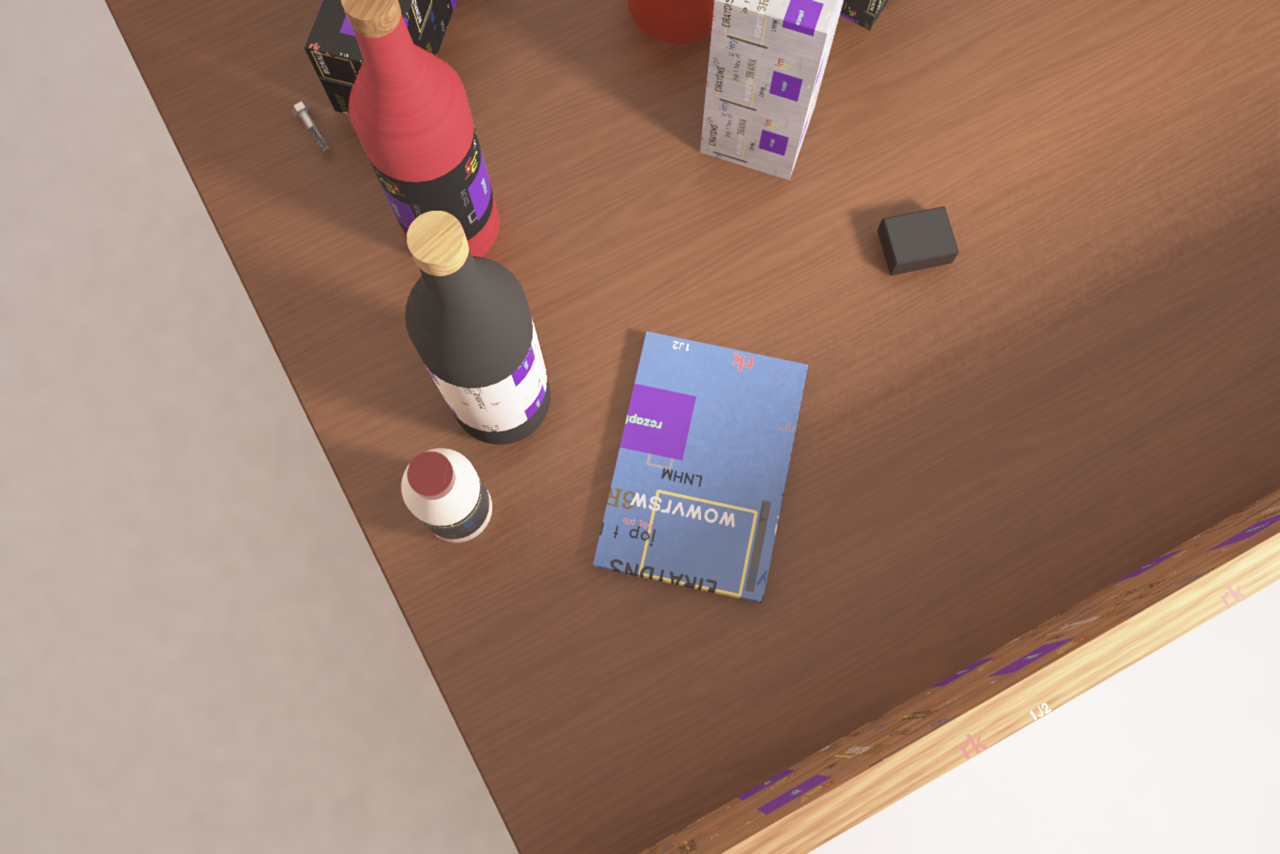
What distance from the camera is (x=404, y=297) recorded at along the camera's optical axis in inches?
37.06

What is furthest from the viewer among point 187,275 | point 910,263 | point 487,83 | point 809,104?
point 187,275

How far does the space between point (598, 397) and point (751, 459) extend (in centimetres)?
12.7

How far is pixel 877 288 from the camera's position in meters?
0.942

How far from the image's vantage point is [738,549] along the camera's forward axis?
0.878 meters

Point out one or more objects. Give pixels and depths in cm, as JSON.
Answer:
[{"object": "bottle", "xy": [446, 495], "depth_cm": 79.5}, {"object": "bolt", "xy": [304, 114], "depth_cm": 97.1}]

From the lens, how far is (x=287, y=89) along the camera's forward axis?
98.8 cm

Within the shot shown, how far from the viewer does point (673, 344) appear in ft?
3.013

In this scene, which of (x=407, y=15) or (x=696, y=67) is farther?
(x=696, y=67)

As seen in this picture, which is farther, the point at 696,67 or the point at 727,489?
the point at 696,67

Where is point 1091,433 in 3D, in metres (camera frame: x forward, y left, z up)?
(0.912, -0.343, -0.005)

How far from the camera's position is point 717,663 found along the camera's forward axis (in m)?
0.869

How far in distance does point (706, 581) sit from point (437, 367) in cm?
26.5

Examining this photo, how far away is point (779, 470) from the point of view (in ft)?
2.930

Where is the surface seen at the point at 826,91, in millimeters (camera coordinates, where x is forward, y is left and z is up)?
(986, -153, 276)

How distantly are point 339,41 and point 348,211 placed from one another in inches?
5.23

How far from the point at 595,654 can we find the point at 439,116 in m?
0.390

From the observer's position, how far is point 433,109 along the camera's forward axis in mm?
750
